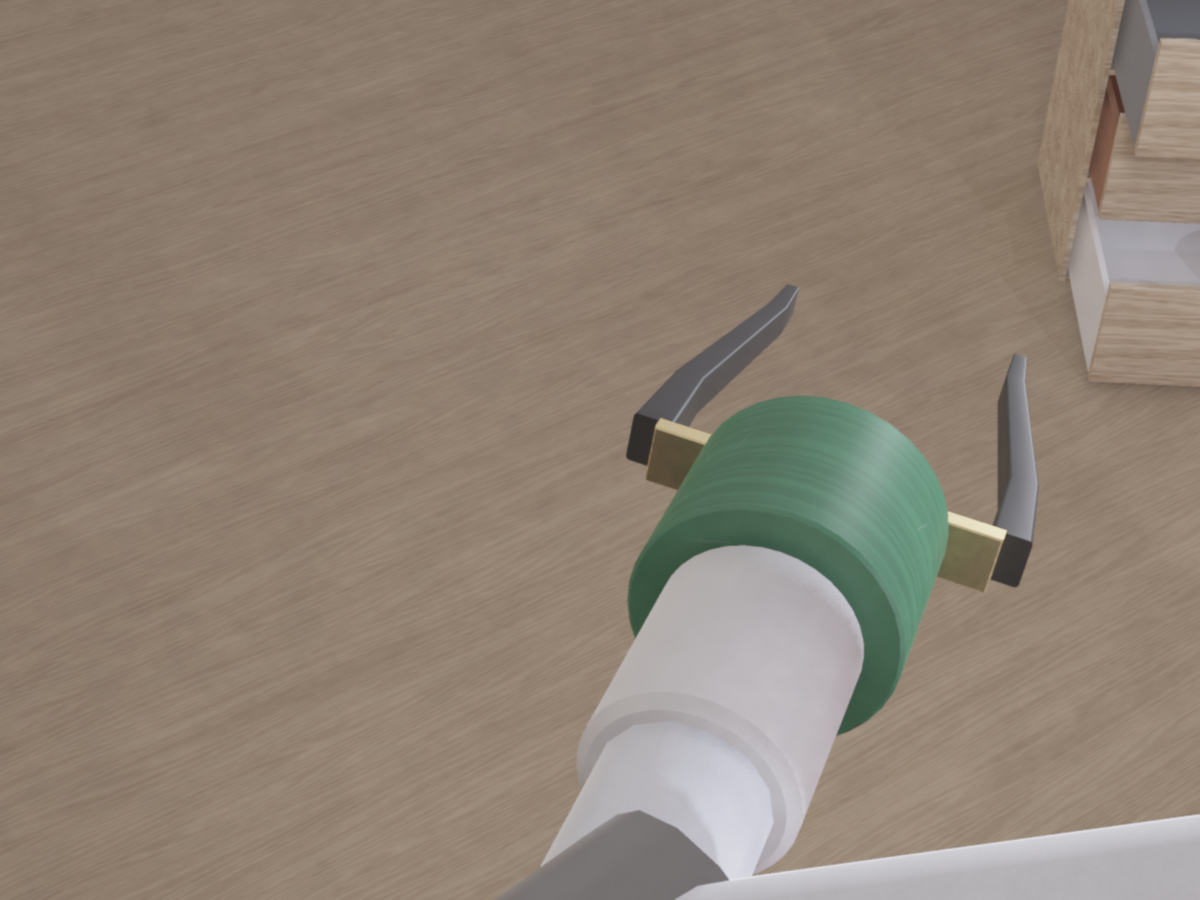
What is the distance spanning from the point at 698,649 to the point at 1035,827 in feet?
5.24

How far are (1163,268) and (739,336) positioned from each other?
2.15 metres

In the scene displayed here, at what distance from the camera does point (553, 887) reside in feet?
1.32

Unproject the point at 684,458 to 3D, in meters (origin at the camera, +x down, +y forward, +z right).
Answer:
(0.003, 0.579, 0.025)

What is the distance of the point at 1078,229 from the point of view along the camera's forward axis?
8.515 feet

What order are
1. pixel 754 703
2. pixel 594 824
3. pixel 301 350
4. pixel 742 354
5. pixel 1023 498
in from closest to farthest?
pixel 594 824 → pixel 754 703 → pixel 1023 498 → pixel 742 354 → pixel 301 350

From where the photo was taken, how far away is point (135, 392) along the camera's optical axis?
2454 millimetres

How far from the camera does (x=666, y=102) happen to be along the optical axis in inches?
116.64

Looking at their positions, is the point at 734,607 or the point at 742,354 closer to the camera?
the point at 734,607

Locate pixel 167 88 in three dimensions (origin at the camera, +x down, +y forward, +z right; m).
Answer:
(-0.551, 2.976, -0.659)

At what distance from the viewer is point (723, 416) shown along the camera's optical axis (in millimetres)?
2433

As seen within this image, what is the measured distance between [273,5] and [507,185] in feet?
2.10

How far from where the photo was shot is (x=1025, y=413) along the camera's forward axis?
62.3 cm

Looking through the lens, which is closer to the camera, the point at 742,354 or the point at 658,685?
the point at 658,685

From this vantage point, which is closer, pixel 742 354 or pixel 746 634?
pixel 746 634

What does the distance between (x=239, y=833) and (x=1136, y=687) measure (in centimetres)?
96.3

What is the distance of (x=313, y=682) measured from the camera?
6.908 feet

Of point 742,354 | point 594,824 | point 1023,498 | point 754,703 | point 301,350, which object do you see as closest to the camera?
point 594,824

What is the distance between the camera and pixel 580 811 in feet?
1.44

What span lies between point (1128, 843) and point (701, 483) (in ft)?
0.62

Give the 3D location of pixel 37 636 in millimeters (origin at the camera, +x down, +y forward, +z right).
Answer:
(205, 2150, -619)

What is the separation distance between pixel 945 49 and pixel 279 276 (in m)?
1.15

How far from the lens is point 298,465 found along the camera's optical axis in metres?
2.36
